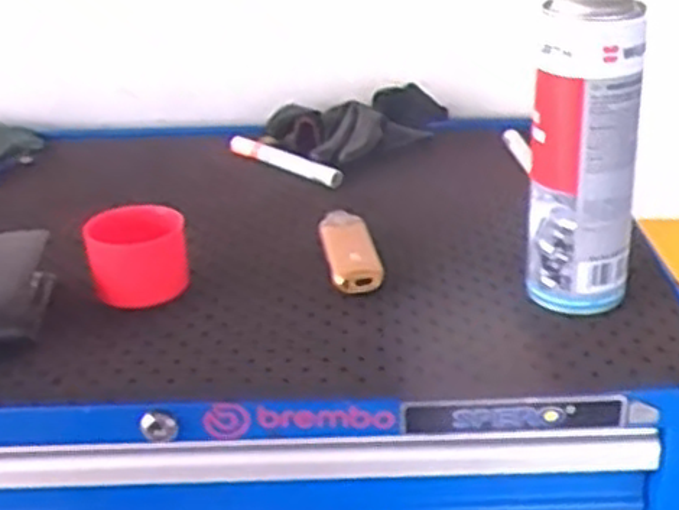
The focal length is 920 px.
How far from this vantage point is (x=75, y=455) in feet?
1.99

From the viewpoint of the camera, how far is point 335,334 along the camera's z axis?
595 mm

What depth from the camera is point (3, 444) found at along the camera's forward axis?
60.7 cm

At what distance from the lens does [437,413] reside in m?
0.55

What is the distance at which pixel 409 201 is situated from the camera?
77.0 cm

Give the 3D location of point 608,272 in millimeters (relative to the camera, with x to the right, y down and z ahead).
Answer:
(174, 11, 586)

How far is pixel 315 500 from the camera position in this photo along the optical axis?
610 mm

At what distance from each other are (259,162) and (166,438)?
1.154 feet

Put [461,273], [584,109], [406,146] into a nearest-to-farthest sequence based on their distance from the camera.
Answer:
[584,109] < [461,273] < [406,146]

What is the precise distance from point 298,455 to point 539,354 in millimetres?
164

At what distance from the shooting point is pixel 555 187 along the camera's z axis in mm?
562

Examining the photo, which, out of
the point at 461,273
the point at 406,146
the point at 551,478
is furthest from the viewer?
the point at 406,146

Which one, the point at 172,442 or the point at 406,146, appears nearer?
the point at 172,442

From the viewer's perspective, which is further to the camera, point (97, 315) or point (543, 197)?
point (97, 315)

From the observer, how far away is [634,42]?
0.52 meters

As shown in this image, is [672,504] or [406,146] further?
[406,146]

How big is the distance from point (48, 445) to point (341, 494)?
0.19 metres

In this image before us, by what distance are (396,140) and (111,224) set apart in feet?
1.01

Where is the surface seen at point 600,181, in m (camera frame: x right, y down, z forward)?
(0.159, -0.045, 0.552)

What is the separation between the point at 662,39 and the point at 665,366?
57.5 centimetres

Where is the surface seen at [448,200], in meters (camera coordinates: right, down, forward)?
(0.092, -0.046, 0.768)

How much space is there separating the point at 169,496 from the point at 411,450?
0.17 metres

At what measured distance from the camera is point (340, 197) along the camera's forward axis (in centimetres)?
80.0
